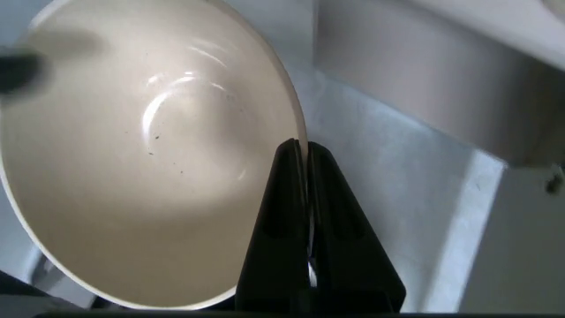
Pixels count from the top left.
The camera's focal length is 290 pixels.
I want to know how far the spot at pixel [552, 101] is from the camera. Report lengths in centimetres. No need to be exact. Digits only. 48
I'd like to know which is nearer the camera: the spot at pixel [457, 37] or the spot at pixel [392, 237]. spot at pixel [457, 37]
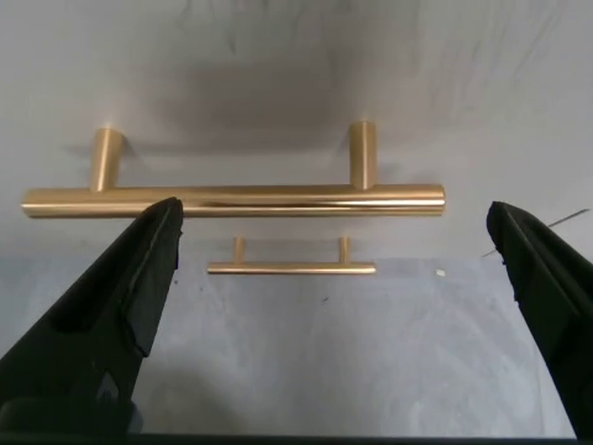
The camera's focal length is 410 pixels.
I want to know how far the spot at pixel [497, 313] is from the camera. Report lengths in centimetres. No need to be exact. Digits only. 51
